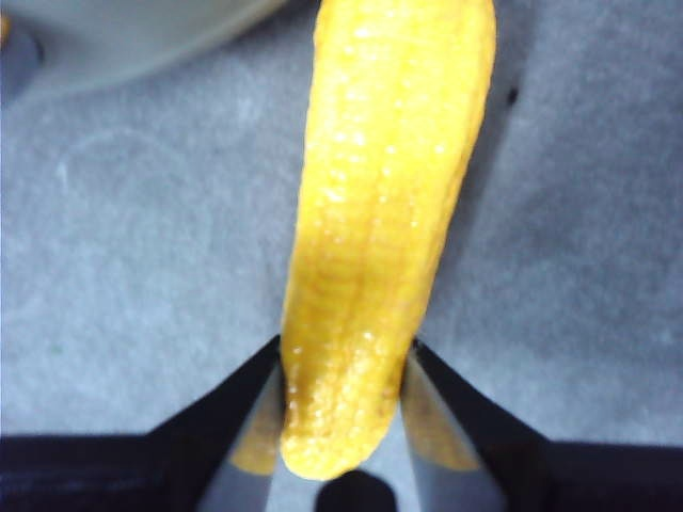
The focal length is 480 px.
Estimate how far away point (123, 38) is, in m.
0.092
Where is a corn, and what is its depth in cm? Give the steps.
Location: (374, 245)
Edge pixels: (296, 228), (443, 244)
Apparent size = √((443 - 296)² + (244 - 228)²) = 148 px
Actual size ≈ 3.4 cm
Depth = focal length × actual size / apparent size = 480 × 3.4 / 148 = 11.0 cm
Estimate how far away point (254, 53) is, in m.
0.139
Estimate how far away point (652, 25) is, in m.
0.122
